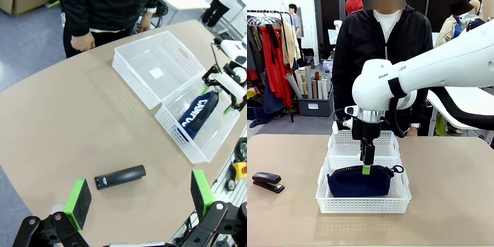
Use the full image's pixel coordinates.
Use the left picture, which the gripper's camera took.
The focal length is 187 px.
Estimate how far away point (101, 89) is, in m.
0.54
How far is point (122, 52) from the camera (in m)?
0.56
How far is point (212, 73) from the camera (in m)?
0.48
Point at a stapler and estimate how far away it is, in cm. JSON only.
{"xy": [119, 177], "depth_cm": 41.6}
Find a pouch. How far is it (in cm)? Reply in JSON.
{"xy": [198, 115], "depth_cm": 51.1}
